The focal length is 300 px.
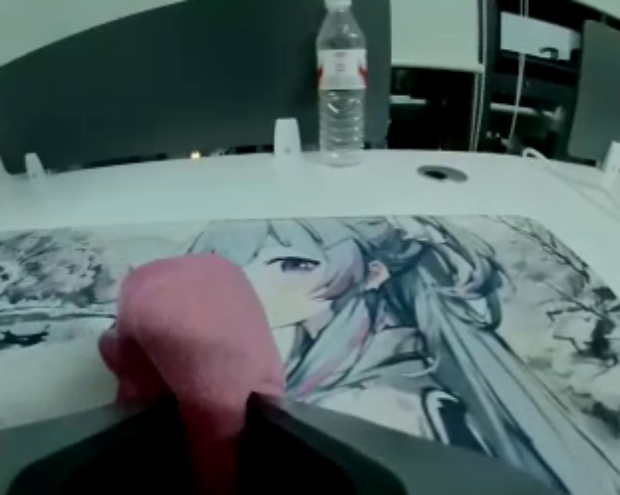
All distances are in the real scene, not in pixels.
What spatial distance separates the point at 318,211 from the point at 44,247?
291 millimetres

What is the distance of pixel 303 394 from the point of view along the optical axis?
13.9cm

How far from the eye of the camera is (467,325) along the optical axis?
0.182 m

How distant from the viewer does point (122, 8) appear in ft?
1.505

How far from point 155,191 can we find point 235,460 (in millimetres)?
349

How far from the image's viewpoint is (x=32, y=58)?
0.336 meters

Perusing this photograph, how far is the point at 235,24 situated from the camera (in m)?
0.371

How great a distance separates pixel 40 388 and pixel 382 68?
52.7cm

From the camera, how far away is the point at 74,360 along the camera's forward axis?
0.434ft

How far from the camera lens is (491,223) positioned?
0.960 feet

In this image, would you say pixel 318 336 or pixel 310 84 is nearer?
pixel 318 336

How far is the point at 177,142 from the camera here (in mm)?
460

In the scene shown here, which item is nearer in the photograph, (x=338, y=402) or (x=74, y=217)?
(x=338, y=402)

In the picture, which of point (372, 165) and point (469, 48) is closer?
point (372, 165)

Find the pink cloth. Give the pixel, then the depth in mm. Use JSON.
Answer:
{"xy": [187, 323], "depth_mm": 98}

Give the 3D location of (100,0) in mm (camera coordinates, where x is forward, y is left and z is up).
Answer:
(438, 419, 560)

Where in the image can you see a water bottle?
[340,80]

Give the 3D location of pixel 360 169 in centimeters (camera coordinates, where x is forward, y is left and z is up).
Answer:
(41.9, -7.1, 10.5)

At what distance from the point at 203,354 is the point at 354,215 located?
22.8 centimetres
